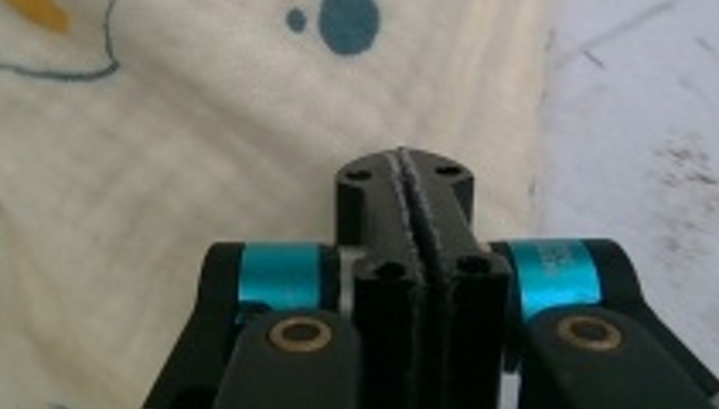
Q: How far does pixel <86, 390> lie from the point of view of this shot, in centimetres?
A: roughly 11.3 cm
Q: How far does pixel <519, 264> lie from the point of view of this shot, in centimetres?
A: roughly 8.3 cm
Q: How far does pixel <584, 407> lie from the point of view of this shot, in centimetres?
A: roughly 6.2 cm
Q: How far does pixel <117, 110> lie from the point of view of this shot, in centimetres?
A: roughly 10.9 cm
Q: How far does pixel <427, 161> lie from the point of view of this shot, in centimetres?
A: roughly 10.8 cm
